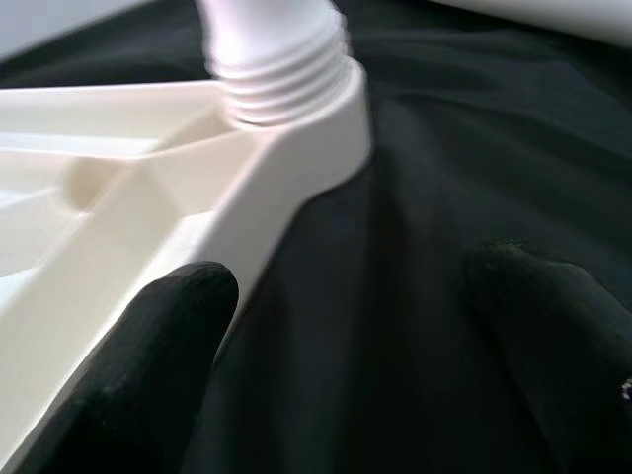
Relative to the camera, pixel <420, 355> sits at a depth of 10.3 cm.
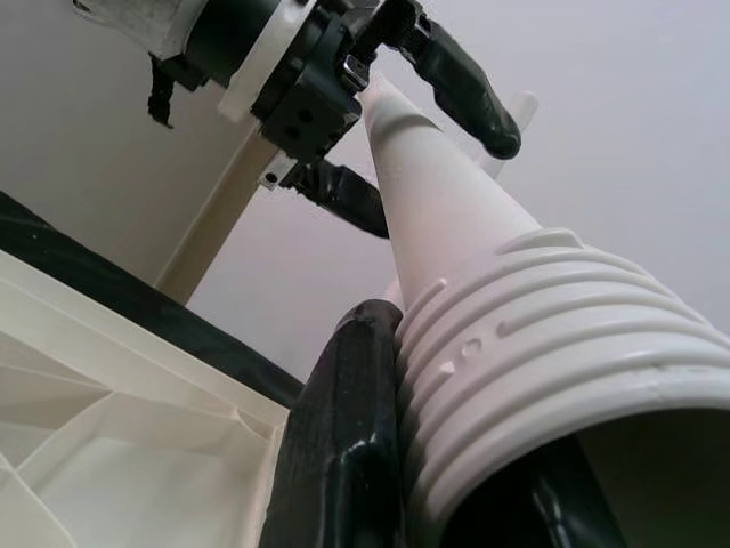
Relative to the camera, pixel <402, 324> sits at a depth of 7.5 cm.
